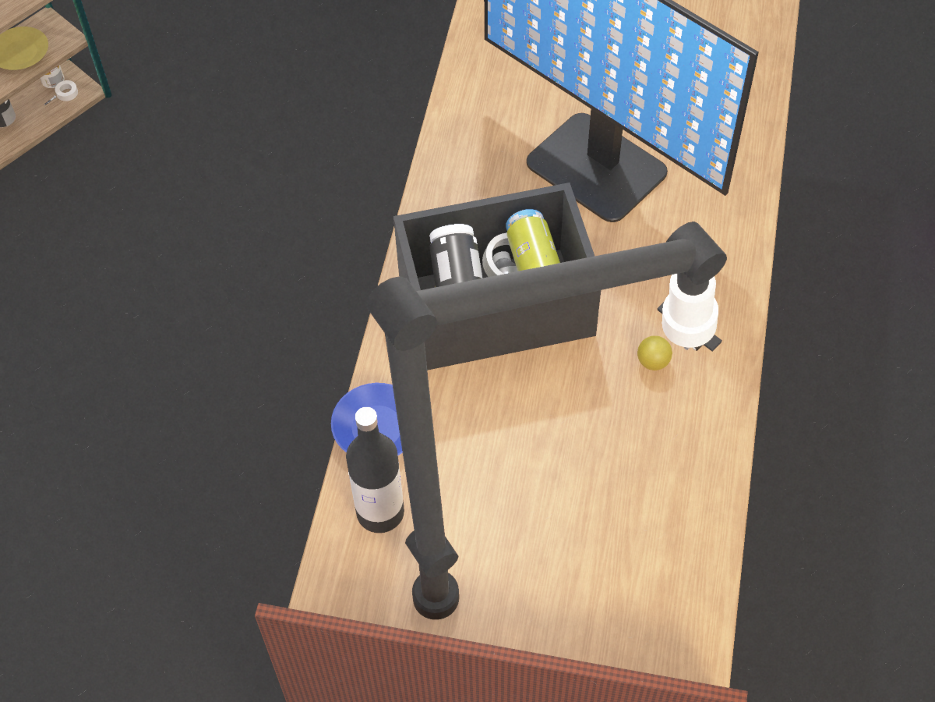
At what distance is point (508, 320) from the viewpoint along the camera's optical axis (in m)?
2.35

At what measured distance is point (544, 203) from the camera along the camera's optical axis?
7.960 feet

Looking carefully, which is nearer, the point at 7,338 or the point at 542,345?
the point at 542,345

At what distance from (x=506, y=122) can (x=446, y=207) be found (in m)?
0.39

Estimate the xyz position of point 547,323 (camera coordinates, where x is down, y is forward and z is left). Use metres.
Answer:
(-0.046, 2.385, -0.131)

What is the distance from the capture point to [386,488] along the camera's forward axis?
7.047 ft

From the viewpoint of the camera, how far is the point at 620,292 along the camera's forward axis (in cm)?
250.0

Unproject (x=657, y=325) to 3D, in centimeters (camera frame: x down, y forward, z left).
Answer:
(-4.3, 246.3, -32.2)

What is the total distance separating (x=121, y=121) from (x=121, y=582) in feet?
4.38

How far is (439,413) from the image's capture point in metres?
2.38

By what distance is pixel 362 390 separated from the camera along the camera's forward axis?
2.38 metres

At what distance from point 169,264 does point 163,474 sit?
593mm

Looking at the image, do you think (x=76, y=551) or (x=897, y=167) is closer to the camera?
(x=76, y=551)

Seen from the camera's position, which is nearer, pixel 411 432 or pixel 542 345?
pixel 411 432

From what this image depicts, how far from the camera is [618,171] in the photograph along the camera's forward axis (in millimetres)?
2630

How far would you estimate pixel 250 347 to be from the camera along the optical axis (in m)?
3.48

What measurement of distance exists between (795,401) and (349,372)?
3.445 feet
